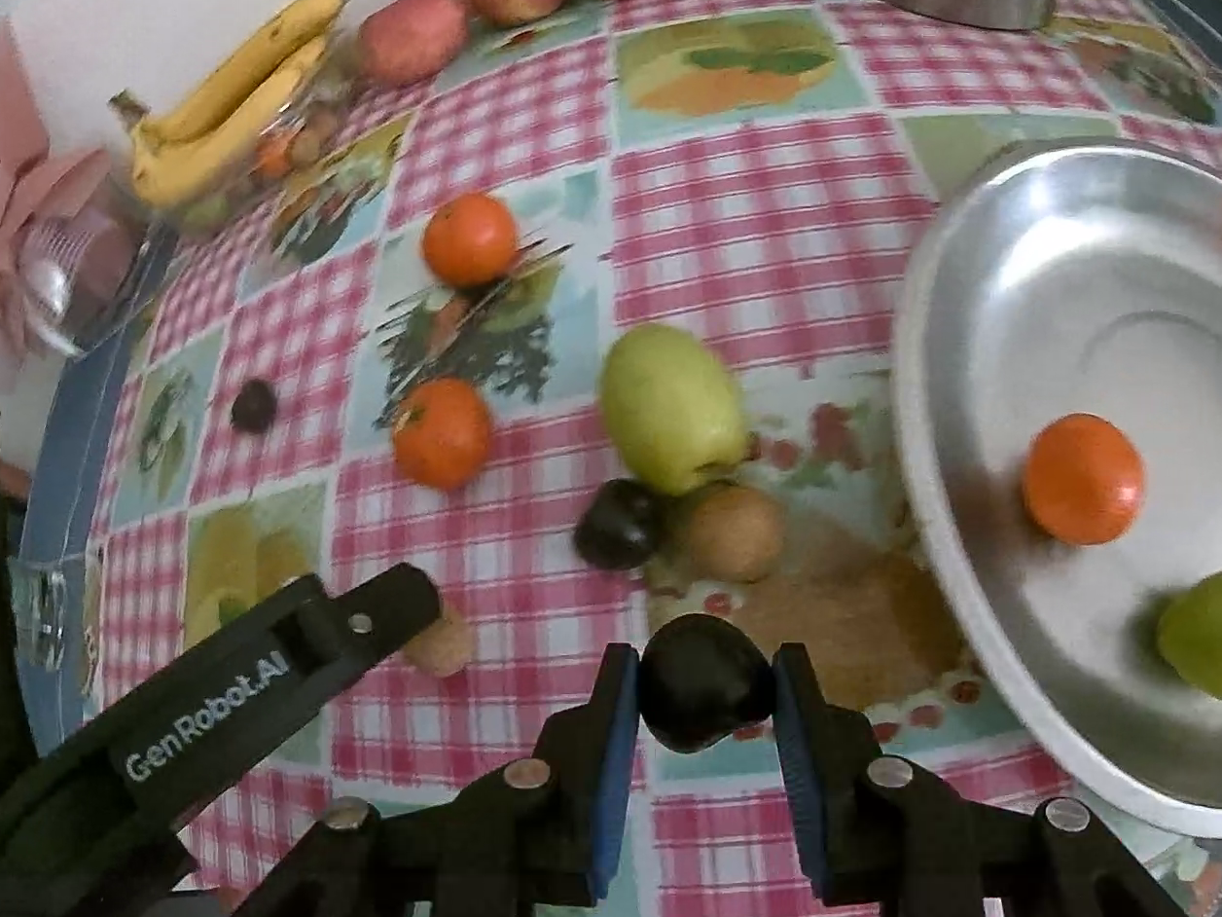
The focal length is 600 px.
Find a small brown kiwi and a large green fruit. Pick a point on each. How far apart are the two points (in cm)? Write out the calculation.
Small brown kiwi: pixel (736, 527), depth ≈ 15.3 cm
Large green fruit: pixel (671, 408), depth ≈ 15.1 cm
Offset in the image plane ≈ 3.5 cm
Depth offset = 15.3 - 15.1 = 0.2 cm
Distance = √(offset in the image plane² + depth offset²) = √(3.5² + 0.2²) = 3.5 cm
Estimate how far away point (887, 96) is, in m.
0.213
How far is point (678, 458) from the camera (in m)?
0.154
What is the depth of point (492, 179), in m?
0.241
